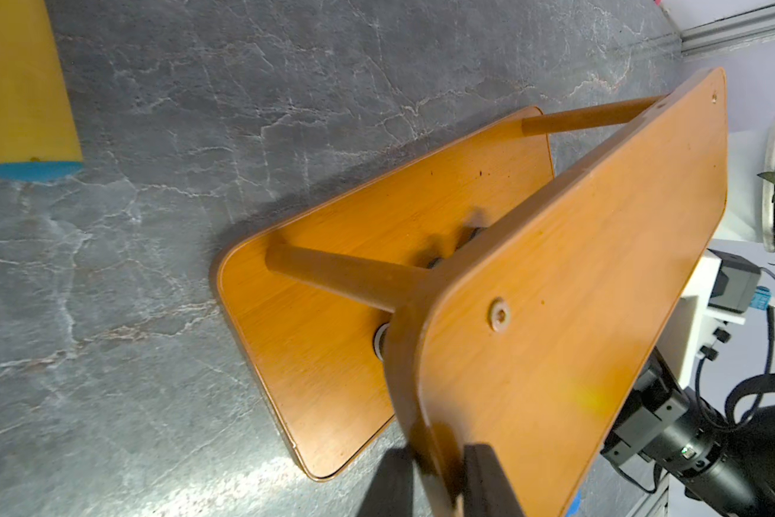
Seen from the gripper's frame, the fingertips reach the yellow handle at pixel (24, 131) by moving 127 mm to the left, 61 mm up and 64 mm forward.
